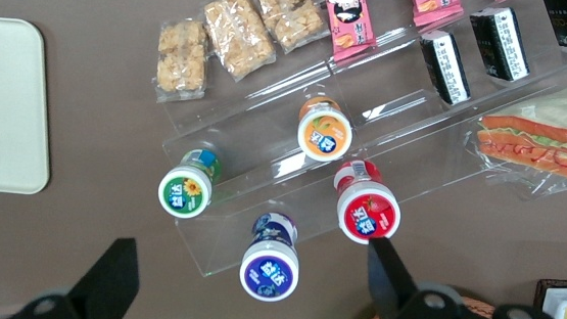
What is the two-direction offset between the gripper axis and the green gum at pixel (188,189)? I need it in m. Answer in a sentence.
It's 0.091 metres left and 0.070 metres down in the gripper's frame.

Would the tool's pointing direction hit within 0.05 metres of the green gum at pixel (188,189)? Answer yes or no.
No

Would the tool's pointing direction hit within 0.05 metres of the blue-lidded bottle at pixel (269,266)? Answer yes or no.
No

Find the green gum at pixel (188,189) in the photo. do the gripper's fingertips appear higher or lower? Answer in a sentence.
In the photo, the gripper's fingertips appear lower than the green gum at pixel (188,189).

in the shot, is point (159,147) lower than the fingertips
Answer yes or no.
No.

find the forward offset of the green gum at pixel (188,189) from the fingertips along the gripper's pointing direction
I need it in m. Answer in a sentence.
Only counting the approach direction, the green gum at pixel (188,189) is forward of the fingertip plane by 0.258 metres.

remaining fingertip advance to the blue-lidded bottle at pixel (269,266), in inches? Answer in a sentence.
Projected onto the approach axis, the distance from the fingertips to the blue-lidded bottle at pixel (269,266) comes to 7.7 inches.

